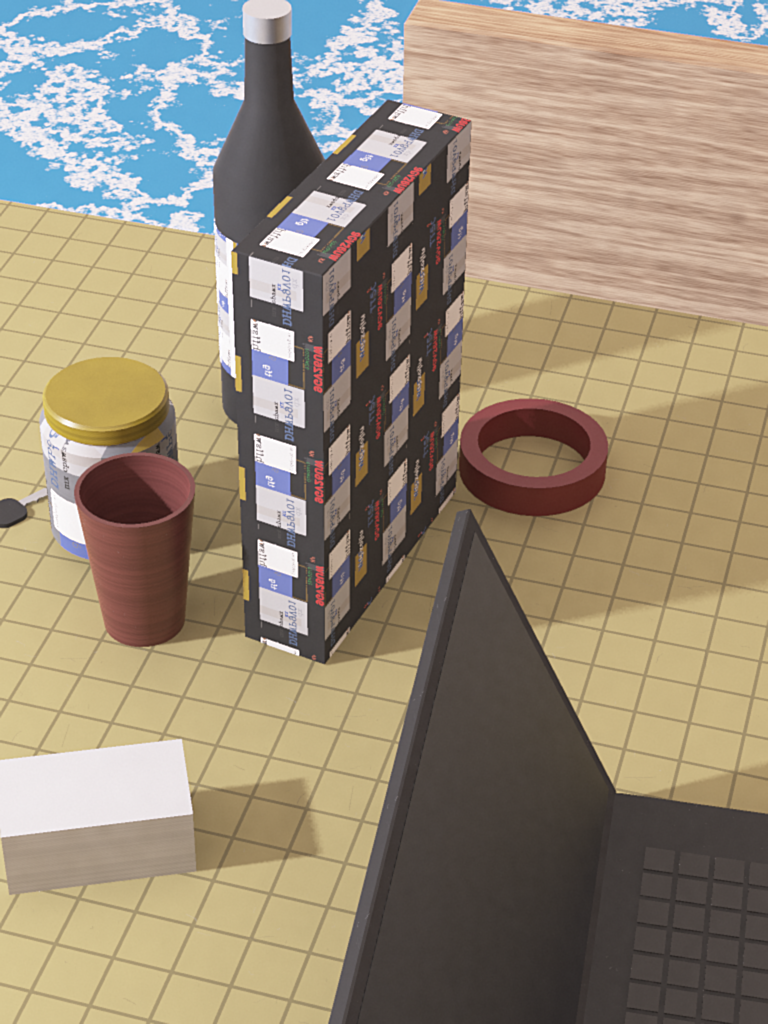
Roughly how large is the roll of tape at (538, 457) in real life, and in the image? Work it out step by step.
True size ≈ 9.8 cm
Endpoints: (459, 457), (606, 457)
Size in the image = 606 − 459 = 147 px
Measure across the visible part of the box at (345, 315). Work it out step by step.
True size ≈ 31.5 cm
Endpoints: (331, 655), (353, 132)
Size in the image = √((353 − 331)² + (655 − 132)²) = 523 px
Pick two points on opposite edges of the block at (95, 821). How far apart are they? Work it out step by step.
True size ≈ 7.2 cm
Endpoints: (87, 750), (103, 882)
Size in the image = √((103 − 87)² + (882 − 750)²) = 133 px
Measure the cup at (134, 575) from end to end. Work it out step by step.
True size ≈ 11.9 cm
Endpoints: (134, 453), (134, 646)
Size in the image = 646 − 453 = 193 px
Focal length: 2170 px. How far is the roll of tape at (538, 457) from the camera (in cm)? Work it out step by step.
Depth = focal length × true size ÷ size in the image = 2170 × 9.8 ÷ 147 = 144.7 cm
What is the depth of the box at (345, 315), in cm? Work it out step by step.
Depth = focal length × true size ÷ size in the image = 2170 × 31.5 ÷ 523 = 130.7 cm
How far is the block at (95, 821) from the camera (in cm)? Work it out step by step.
Depth = focal length × true size ÷ size in the image = 2170 × 7.2 ÷ 133 = 117.5 cm
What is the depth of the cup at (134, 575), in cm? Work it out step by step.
Depth = focal length × true size ÷ size in the image = 2170 × 11.9 ÷ 193 = 133.8 cm
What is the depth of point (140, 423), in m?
1.328
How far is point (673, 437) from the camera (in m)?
1.502
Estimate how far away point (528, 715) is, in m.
1.125
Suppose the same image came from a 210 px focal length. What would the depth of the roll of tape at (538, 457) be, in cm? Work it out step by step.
Depth = focal length × true size ÷ size in the image = 210 × 9.8 ÷ 147 = 14.0 cm
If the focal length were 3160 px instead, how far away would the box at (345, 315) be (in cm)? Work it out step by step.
Depth = focal length × true size ÷ size in the image = 3160 × 31.5 ÷ 523 = 190.3 cm
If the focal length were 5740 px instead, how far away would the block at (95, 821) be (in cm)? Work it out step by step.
Depth = focal length × true size ÷ size in the image = 5740 × 7.2 ÷ 133 = 310.7 cm
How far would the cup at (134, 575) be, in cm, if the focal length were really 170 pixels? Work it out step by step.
Depth = focal length × true size ÷ size in the image = 170 × 11.9 ÷ 193 = 10.5 cm
